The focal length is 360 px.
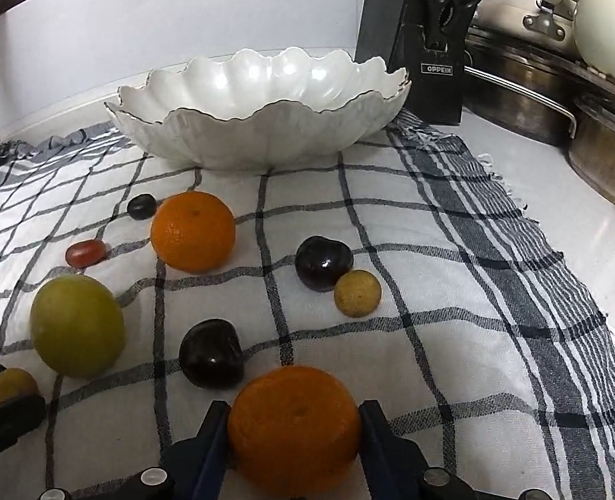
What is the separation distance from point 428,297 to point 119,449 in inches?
6.46

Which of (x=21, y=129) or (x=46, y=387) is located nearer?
(x=46, y=387)

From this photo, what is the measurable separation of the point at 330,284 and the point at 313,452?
0.094 metres

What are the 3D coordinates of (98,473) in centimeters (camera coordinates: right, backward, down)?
(-8.6, -10.4, 8.7)

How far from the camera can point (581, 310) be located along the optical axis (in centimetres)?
16.3

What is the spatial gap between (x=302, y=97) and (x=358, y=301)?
12.60 inches

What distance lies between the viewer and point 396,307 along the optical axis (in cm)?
17.2

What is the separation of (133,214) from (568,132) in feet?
1.697

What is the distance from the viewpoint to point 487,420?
122 millimetres

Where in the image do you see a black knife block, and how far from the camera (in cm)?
(433, 31), 31.5 cm

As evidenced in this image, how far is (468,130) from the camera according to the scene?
15.16 inches

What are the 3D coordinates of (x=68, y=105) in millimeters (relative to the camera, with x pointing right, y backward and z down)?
(-347, -414, -236)

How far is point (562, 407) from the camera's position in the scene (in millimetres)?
123

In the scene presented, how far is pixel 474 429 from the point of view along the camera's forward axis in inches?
4.70

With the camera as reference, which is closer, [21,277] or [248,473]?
[248,473]

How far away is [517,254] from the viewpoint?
0.204 meters

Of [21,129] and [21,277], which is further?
[21,129]

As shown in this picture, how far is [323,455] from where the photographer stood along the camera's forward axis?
89mm
